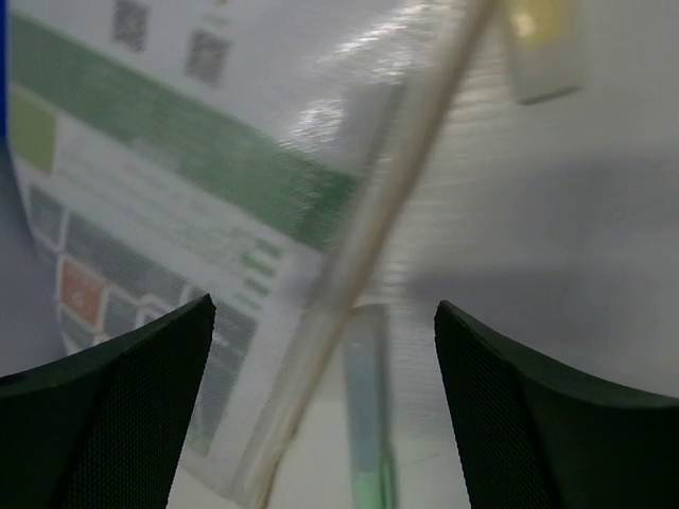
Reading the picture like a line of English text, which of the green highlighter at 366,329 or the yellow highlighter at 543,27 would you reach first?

The green highlighter

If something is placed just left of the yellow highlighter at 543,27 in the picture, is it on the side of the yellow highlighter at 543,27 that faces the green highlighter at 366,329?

Yes

